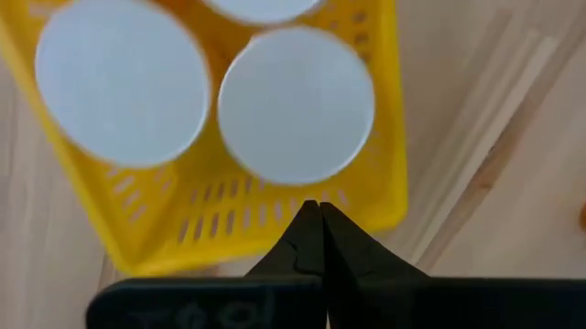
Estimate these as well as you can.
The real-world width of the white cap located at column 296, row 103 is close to 43 millimeters.
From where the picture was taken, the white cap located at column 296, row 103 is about 83 millimeters away.
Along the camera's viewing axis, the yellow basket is 141 millimeters out.
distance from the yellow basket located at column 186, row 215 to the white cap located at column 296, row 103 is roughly 88 millimeters
